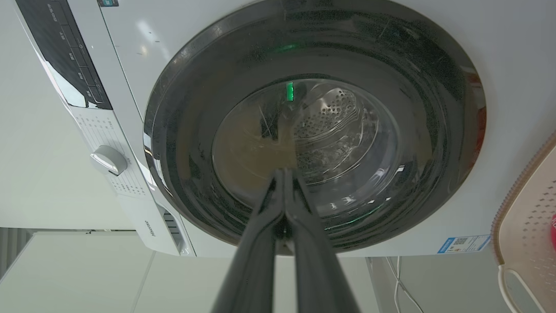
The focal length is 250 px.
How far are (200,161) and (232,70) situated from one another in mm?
157

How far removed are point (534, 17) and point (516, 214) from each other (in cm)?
31.2

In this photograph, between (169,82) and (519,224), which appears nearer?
(169,82)

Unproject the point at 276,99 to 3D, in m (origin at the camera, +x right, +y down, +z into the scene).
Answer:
(-0.003, -0.084, 0.371)

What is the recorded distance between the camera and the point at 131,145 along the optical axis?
1.405ft

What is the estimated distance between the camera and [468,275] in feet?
2.24

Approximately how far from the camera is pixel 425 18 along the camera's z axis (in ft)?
0.94

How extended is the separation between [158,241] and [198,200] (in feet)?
0.71

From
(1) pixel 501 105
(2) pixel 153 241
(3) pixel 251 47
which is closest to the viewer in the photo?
(3) pixel 251 47

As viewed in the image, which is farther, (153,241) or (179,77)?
(153,241)

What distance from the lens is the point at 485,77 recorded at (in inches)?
13.39

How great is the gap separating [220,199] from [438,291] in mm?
858

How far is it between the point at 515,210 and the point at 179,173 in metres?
0.56

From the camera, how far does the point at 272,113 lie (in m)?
0.39

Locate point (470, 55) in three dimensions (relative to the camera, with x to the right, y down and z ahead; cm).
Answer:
(25.0, -13.2, 32.2)

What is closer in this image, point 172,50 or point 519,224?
point 172,50

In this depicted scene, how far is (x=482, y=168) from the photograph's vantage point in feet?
1.43

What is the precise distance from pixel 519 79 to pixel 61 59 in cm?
66.4

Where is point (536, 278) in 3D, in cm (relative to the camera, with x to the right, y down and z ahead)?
(43.3, 20.4, 39.3)

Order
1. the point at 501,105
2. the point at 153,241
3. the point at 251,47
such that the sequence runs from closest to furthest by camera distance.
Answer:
the point at 251,47, the point at 501,105, the point at 153,241

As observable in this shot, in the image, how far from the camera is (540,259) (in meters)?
0.41

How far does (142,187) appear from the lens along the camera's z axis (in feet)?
1.57

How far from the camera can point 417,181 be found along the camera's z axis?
0.41 metres
